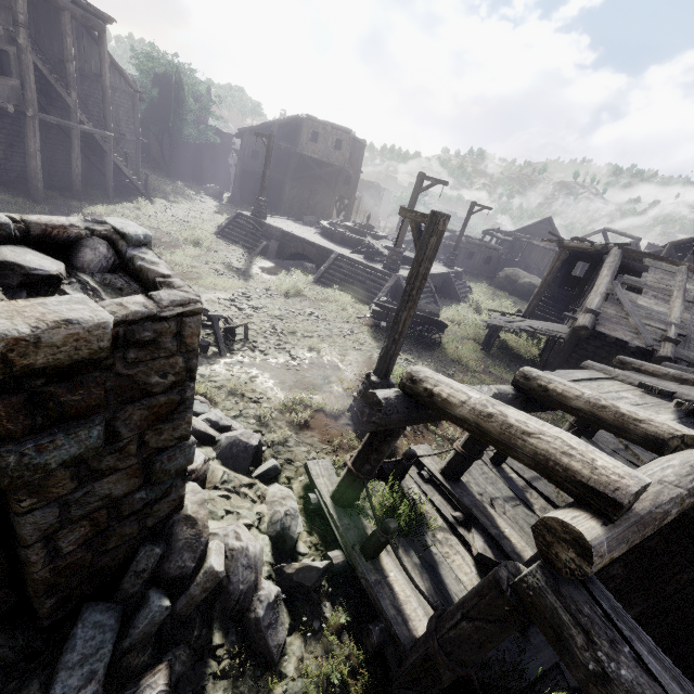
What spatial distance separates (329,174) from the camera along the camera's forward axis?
36062mm

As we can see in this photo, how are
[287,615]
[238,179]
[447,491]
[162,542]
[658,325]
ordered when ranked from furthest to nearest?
1. [238,179]
2. [658,325]
3. [447,491]
4. [287,615]
5. [162,542]

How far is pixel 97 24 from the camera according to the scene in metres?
18.1

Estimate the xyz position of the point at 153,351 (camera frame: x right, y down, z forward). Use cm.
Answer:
(-146, 4, 261)

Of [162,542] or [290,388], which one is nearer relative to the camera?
[162,542]

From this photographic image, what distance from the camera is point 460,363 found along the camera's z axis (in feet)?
42.2

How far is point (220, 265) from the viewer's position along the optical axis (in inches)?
639

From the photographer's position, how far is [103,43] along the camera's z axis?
18797mm

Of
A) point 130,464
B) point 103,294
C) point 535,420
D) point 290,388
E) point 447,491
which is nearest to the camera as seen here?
point 103,294

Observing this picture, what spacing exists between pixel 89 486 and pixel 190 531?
4.58 ft

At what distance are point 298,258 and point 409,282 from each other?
15.7 meters

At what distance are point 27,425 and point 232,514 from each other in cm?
319

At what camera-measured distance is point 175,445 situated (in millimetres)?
3252

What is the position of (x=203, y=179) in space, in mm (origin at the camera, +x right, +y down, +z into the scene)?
(-17546, -20459, 42375)

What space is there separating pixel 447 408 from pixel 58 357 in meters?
3.36

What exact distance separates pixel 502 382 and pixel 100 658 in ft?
41.6

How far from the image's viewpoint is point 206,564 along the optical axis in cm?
363

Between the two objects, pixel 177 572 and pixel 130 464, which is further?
pixel 177 572

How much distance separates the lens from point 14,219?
2566 millimetres

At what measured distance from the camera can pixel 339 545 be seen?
4922mm

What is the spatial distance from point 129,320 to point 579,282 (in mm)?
24635

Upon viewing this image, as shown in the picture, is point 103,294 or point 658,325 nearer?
point 103,294

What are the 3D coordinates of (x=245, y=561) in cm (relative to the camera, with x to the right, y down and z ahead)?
(-116, 245, 396)
